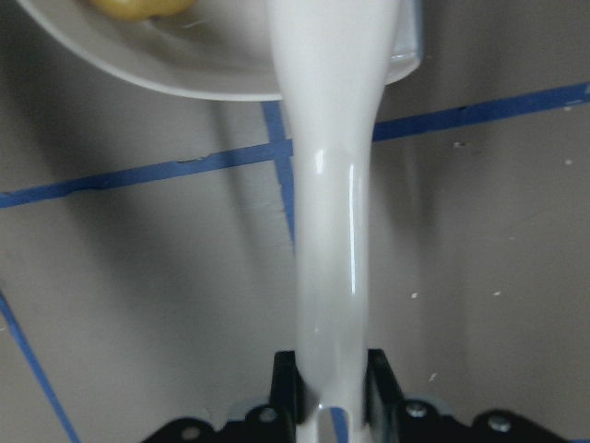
Seen from the camera, point <265, 416> lies at a depth of one hundred twelve millimetres.
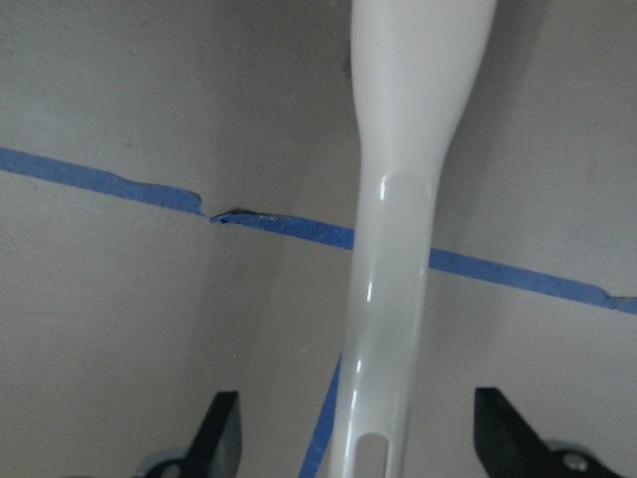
Seen from the camera, point <413, 163> lies at a depth of one hundred thirty-three millimetres.
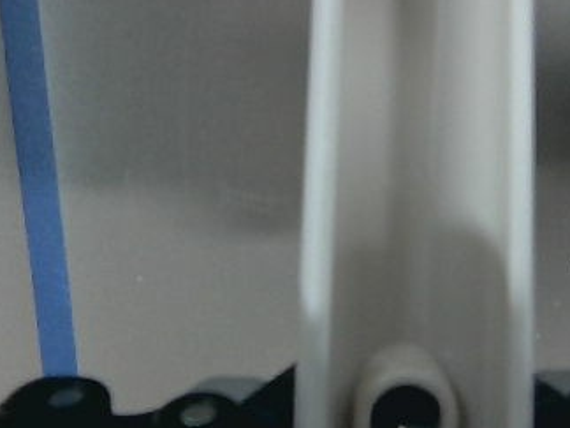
Seen from the camera, point <453, 409> lies at a depth of one hundred thirty-one millimetres.
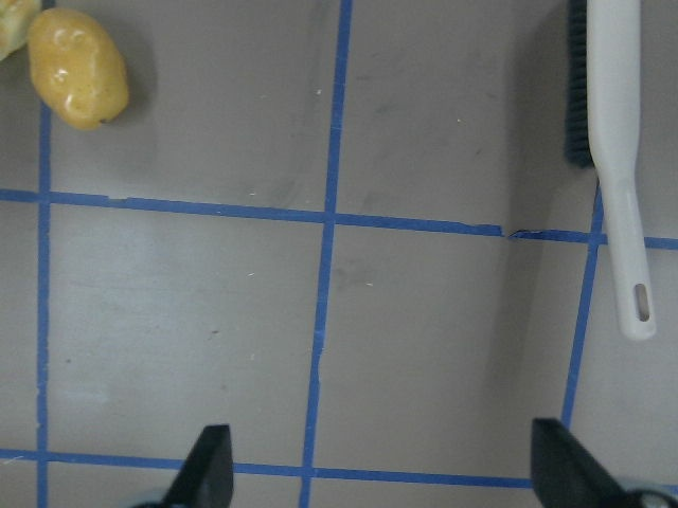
Seen from the camera, point <656, 318> lies at a depth of four hundred forty-nine millimetres.
